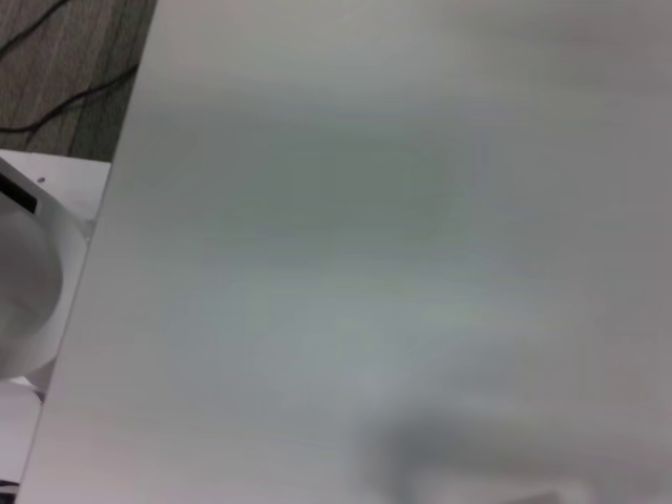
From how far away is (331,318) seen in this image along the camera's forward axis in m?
0.239

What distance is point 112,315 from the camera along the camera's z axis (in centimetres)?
24.4

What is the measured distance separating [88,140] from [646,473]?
3.858 ft

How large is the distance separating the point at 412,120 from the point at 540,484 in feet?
0.477

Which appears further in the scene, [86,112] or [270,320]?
[86,112]

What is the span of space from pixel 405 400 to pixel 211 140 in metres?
0.131

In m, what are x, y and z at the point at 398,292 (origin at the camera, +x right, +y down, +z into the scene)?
(0.021, 0.015, 0.240)

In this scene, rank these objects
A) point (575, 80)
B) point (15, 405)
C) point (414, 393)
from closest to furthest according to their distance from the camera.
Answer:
point (414, 393) < point (575, 80) < point (15, 405)

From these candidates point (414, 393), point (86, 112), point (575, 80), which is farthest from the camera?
point (86, 112)

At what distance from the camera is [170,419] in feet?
0.758

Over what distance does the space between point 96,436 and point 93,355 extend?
0.096 ft

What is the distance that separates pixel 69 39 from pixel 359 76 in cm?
119.8

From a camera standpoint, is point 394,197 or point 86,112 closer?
point 394,197

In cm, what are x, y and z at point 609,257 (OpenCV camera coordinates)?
(9.9, 0.2, 23.8)

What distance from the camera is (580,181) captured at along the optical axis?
0.814 ft

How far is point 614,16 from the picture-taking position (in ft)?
0.885

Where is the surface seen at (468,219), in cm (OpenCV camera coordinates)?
(4.9, -1.3, 24.7)

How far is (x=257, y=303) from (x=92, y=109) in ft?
3.652

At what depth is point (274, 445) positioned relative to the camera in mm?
226

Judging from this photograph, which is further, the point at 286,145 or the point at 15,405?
the point at 15,405

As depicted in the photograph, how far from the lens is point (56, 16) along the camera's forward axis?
50.95 inches

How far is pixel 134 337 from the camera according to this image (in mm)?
241

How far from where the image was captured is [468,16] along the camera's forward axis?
0.900 feet
